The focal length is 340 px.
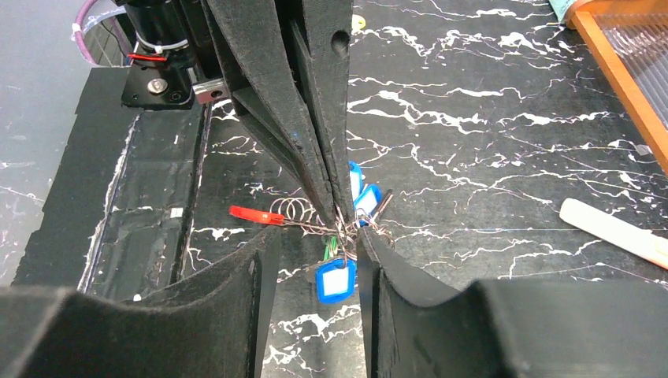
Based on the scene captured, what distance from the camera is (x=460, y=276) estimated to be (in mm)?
281

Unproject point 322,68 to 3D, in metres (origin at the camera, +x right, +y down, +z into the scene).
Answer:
(-0.005, -0.047, 0.129)

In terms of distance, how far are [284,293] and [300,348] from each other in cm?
4.2

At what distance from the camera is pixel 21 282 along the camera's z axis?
26.0 centimetres

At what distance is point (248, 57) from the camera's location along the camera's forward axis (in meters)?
0.117

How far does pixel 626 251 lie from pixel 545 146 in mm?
118

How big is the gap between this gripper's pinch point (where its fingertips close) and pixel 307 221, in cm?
14.7

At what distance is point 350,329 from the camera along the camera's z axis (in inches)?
10.16

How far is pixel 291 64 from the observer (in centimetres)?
13.5

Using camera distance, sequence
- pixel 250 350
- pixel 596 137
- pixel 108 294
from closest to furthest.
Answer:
pixel 250 350
pixel 108 294
pixel 596 137

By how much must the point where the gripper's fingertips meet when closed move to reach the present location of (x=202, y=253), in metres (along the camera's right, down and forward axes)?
(-0.100, 0.033, 0.129)

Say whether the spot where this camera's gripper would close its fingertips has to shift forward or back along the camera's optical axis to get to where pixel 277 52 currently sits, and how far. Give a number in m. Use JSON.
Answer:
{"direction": "back", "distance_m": 0.029}

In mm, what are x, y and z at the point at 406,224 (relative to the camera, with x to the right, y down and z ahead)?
(63, 28, 300)

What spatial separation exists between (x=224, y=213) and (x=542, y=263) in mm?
277

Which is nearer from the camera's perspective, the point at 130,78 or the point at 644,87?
the point at 130,78

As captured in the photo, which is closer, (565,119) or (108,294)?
(108,294)

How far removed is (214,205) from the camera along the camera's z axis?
29.9 centimetres

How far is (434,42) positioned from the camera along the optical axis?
411 millimetres

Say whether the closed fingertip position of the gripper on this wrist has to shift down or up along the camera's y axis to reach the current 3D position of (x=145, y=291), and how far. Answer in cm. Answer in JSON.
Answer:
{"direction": "down", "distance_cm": 6.0}

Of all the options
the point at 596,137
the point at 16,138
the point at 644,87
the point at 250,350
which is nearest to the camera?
the point at 250,350

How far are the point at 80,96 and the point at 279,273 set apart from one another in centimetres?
28.1

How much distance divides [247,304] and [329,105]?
83mm

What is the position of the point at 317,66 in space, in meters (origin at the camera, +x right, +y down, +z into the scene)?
(-0.007, -0.047, 0.127)

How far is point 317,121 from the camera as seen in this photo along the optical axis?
14.0cm

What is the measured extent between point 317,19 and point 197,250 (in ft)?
0.727

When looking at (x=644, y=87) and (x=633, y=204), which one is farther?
(x=644, y=87)

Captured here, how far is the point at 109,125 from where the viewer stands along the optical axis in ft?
1.087
